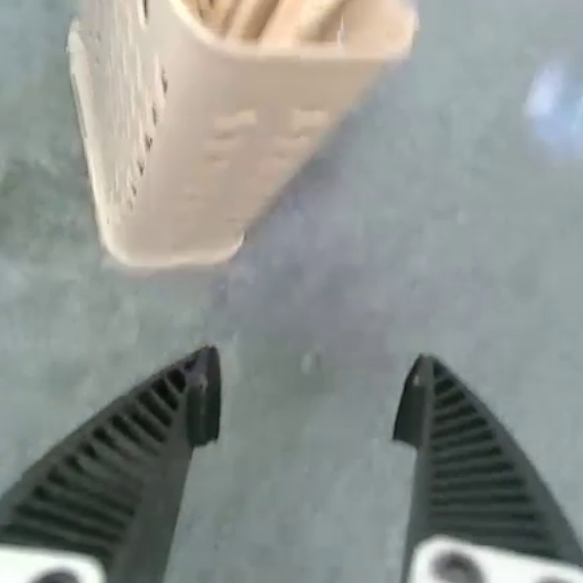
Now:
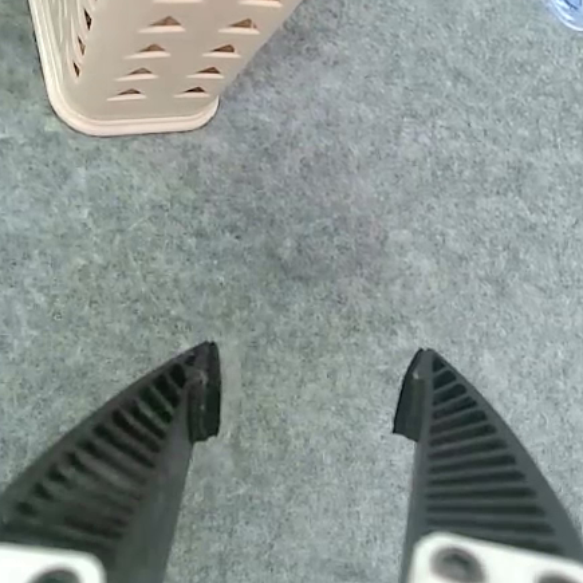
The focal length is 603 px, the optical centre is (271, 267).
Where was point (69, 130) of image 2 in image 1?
[120, 266]
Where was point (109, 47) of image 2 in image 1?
[150, 205]
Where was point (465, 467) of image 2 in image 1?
on the gripper
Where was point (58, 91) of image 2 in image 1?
[112, 234]
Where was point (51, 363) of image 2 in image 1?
hidden
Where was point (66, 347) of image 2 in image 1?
hidden
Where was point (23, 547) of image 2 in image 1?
on the gripper
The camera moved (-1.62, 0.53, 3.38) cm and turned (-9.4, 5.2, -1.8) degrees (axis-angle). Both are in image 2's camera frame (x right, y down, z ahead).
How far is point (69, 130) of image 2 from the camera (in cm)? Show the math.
In image 1: (120, 266)
Lens distortion: small
With the camera's turn undone = (120, 266) rotated by (9.4, -5.2, 1.8) degrees = (59, 159)
Disparity in y = 159 - 130 = 29 px
Pixels from centre = 159 - 267 = -108 px
Depth = (focal length * move down - pixels from centre * move ahead) / disparity = (603 * 0.53 - (-108) * 3.38) / 29 = (319.59 - (-365.04)) / 29 = 684.63 / 29 = 23.6 cm
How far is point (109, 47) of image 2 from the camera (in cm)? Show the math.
In image 1: (150, 205)
Lens distortion: small
With the camera's turn undone = (150, 205) rotated by (9.4, -5.2, 1.8) degrees = (91, 95)
Disparity in y = 95 - 47 = 48 px
Pixels from centre = 95 - 267 = -172 px
Depth = (focal length * move down - pixels from centre * move ahead) / disparity = (603 * 0.53 - (-172) * 3.38) / 48 = (319.59 - (-581.36)) / 48 = 900.95 / 48 = 18.8 cm
